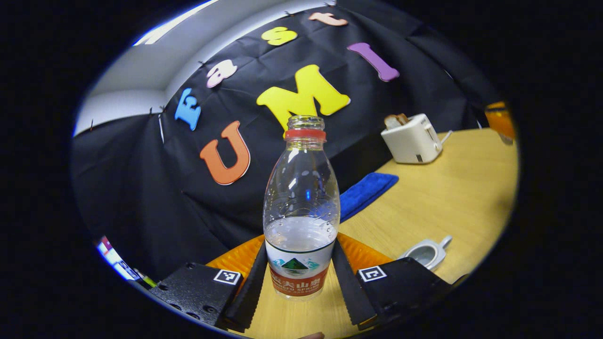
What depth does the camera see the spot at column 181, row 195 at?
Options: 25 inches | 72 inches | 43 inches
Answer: 25 inches
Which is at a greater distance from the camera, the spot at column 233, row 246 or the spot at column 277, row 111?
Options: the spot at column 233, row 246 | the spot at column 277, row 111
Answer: the spot at column 233, row 246
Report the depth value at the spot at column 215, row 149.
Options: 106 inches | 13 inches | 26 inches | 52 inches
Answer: 26 inches
